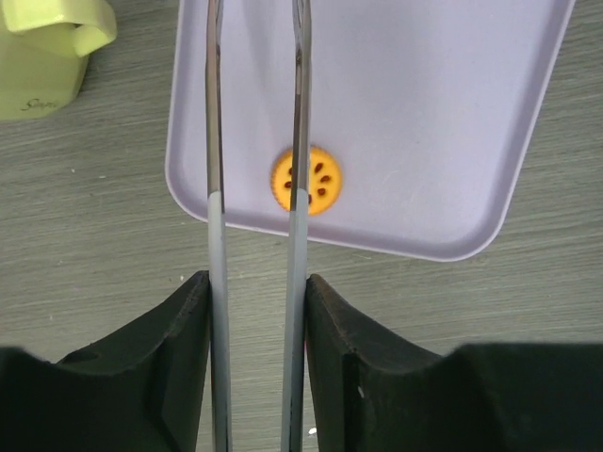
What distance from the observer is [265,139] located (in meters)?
0.268

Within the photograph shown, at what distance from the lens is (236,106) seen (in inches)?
10.31

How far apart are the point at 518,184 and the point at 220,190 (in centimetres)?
21.9

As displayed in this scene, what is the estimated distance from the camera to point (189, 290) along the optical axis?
4.63 inches

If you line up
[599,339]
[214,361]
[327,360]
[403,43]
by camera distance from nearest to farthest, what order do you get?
[327,360] → [214,361] → [403,43] → [599,339]

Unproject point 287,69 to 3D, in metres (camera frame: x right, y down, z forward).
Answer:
(-0.009, -0.099, 0.257)

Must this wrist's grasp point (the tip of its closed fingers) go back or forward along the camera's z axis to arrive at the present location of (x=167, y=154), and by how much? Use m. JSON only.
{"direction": "forward", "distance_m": 0.109}

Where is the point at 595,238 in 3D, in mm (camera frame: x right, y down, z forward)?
(197, 9, 290)

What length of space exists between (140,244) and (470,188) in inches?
9.08

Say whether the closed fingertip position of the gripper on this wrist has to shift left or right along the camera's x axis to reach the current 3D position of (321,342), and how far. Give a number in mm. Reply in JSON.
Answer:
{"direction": "right", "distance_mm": 21}

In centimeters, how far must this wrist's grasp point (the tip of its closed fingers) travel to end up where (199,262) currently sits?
15.5

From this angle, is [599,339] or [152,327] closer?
[152,327]

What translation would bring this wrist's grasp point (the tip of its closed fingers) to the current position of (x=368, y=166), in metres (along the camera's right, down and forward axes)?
(0.060, -0.059, 0.125)

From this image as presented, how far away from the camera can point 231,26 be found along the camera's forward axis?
25.0 centimetres

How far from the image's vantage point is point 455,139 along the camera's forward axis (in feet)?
0.885

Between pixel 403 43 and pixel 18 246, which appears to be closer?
pixel 403 43

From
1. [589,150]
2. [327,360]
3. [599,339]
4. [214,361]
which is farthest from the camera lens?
[599,339]

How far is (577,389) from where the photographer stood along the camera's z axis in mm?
34

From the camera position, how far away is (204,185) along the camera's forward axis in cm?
27.3

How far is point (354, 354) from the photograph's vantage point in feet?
0.241

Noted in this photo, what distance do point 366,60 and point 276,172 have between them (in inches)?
3.48

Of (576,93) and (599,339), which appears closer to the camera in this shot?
(576,93)

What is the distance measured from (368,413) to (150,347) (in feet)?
0.142

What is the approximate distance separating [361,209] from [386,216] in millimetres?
18

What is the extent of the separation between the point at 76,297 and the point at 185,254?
0.094 metres

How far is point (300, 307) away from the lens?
0.436ft

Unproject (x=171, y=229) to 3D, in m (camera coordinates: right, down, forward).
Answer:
(-0.094, 0.002, 0.285)
